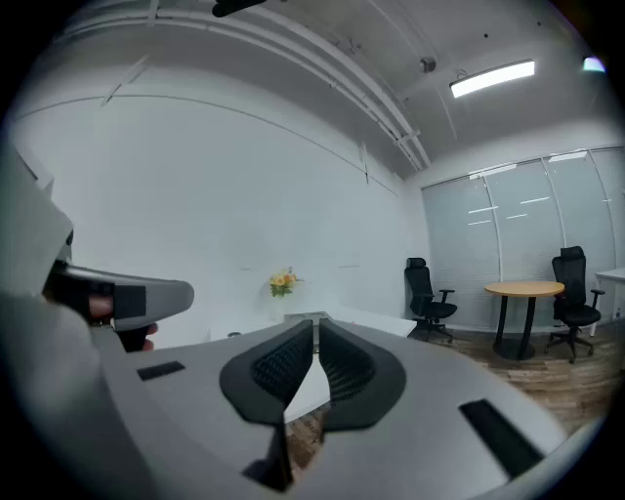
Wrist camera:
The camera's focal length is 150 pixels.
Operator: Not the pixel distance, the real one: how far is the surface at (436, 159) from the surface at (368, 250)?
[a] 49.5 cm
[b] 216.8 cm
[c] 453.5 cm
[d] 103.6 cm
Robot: b
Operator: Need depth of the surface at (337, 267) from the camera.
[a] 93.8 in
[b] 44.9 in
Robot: b
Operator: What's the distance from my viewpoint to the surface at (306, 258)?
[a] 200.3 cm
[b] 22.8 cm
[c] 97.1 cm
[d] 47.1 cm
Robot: c
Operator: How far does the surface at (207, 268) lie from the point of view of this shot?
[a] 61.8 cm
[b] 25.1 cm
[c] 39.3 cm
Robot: a
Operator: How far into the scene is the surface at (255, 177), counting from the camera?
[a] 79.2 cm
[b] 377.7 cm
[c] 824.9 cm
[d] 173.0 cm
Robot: a
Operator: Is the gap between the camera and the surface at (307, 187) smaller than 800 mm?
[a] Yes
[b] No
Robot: b
